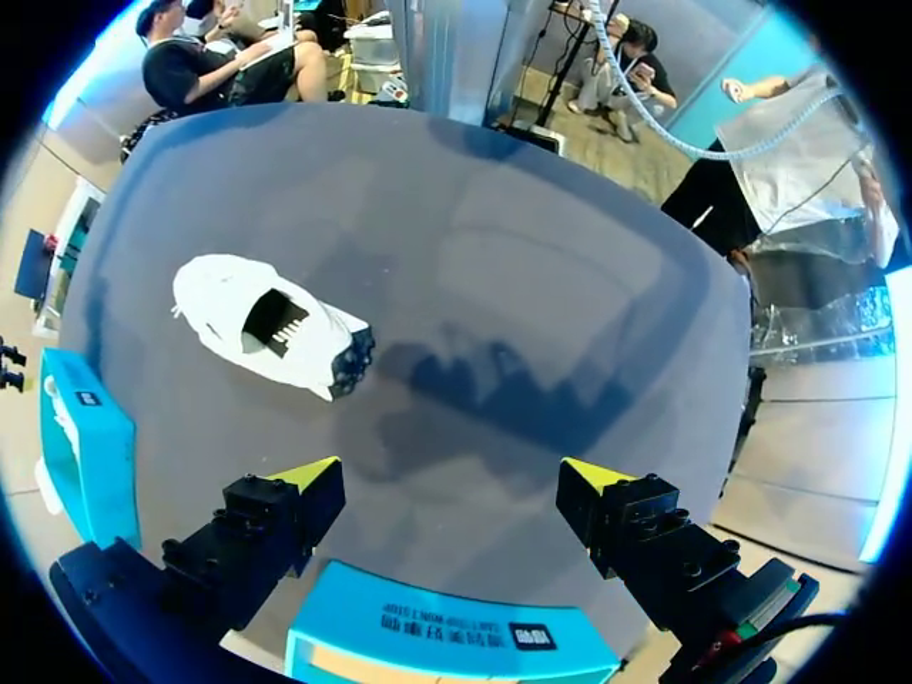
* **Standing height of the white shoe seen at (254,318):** 11.1 cm.
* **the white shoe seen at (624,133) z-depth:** 130.7 cm.
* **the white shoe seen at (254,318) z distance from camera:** 27.7 cm.
